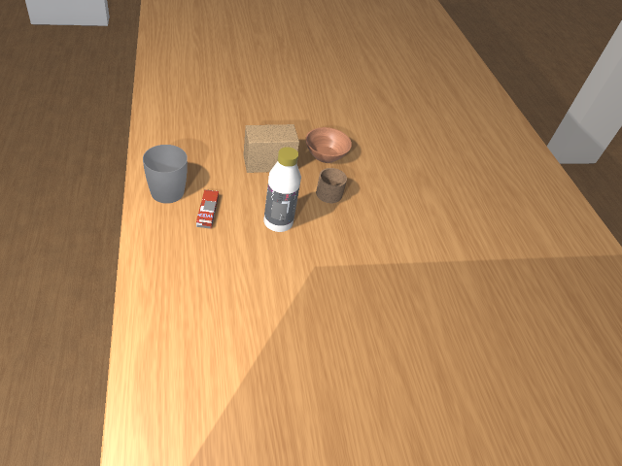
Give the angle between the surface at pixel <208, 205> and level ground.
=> 0 degrees.
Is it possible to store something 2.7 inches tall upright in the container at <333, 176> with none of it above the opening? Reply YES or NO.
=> NO.
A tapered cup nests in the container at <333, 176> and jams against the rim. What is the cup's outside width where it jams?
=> 1.7 inches.
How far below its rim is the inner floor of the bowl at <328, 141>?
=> 1.2 inches.
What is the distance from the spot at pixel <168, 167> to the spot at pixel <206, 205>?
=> 4.1 inches.
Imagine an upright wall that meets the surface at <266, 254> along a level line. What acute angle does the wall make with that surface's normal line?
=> 0 degrees.
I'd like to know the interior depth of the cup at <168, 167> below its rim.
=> 2.6 inches.
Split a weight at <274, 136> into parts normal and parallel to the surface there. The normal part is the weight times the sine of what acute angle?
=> 90 degrees.
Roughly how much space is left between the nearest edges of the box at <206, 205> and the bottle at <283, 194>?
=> 3.3 inches.
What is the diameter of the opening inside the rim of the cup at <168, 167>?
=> 2.7 inches.
